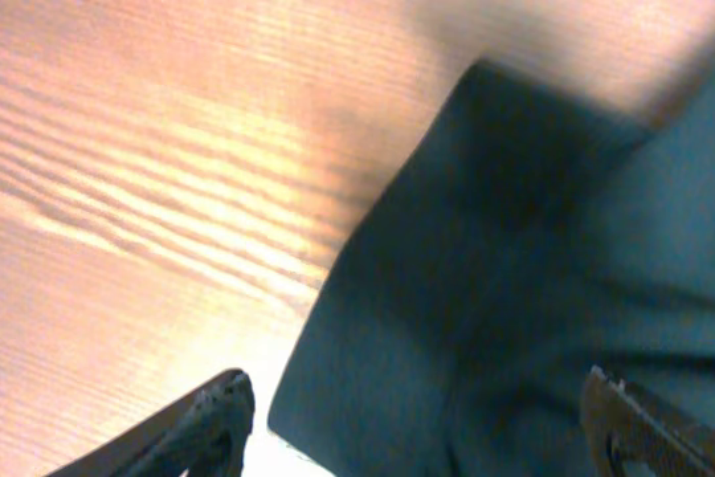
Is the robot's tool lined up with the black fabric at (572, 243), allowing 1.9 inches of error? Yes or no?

No

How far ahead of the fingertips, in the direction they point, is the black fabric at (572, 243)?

4.0 inches

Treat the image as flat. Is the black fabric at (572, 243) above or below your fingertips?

Above

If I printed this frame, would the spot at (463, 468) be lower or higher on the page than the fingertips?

Lower

